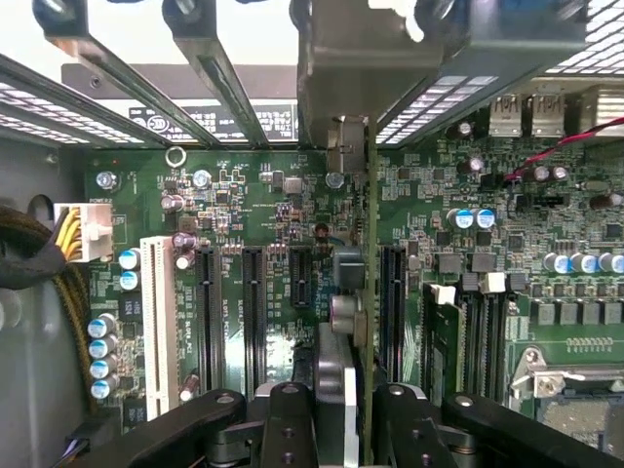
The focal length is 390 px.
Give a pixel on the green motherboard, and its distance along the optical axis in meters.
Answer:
(244, 196), 0.169 meters

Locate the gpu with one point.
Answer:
(354, 284)

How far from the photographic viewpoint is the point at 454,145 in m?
0.170

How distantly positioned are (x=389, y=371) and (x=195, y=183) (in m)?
0.118

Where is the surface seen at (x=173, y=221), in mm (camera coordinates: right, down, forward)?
(-61, -7, 168)

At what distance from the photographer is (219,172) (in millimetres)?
168

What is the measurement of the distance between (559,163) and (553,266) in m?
0.047

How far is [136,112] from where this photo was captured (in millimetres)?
168

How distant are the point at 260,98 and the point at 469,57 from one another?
11.9cm

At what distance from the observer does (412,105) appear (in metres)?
0.098

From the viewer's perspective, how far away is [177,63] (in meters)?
0.168

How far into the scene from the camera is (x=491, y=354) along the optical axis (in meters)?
0.173

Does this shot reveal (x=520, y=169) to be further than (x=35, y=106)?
Yes

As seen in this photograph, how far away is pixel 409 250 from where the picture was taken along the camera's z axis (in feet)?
0.567

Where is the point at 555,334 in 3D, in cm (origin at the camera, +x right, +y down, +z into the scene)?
(11.4, 4.5, 17.7)

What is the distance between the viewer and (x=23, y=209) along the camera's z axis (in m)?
0.141

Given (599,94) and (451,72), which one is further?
(599,94)

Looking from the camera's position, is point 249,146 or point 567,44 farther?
point 249,146

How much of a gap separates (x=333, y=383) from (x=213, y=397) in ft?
0.111
